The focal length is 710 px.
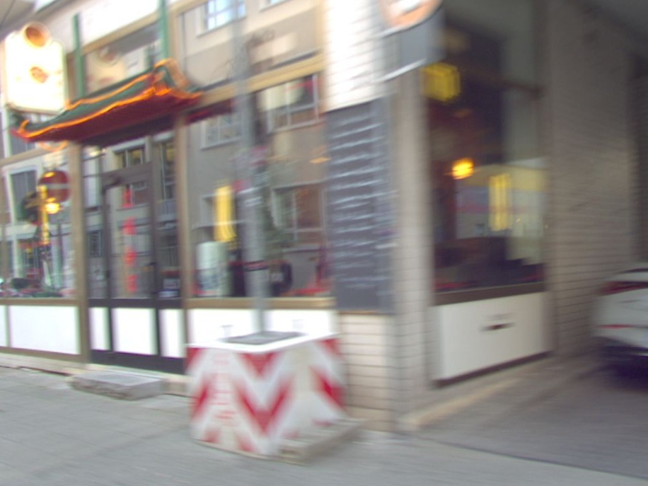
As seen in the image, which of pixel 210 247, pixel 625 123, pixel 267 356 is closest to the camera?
pixel 267 356

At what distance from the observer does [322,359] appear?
17.2ft

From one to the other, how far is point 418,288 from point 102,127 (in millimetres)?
4282

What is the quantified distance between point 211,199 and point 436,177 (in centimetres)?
267

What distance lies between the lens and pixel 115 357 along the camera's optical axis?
318 inches

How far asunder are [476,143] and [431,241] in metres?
2.06

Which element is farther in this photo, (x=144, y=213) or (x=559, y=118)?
(x=144, y=213)

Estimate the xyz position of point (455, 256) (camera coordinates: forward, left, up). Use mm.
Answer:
(5753, -1095, -107)

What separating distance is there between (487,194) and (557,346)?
163 cm

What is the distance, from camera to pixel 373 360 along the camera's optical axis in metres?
5.31

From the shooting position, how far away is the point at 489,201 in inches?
284

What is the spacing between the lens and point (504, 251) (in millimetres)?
6981

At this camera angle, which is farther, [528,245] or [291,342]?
[528,245]

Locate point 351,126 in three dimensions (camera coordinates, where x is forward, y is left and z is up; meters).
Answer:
(5.33, -0.22, 0.84)

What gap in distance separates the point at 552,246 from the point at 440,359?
6.86 feet

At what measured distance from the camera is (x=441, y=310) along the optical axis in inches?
213

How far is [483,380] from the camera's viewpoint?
226 inches

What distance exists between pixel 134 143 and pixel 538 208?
15.7 ft

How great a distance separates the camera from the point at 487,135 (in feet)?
22.6

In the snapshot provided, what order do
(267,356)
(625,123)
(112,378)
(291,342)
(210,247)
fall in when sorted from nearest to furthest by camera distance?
(267,356), (291,342), (210,247), (112,378), (625,123)

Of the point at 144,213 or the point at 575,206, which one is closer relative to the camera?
the point at 575,206

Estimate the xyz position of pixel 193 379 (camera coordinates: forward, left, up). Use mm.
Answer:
(6870, 1242, -1286)

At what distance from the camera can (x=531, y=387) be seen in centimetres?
608
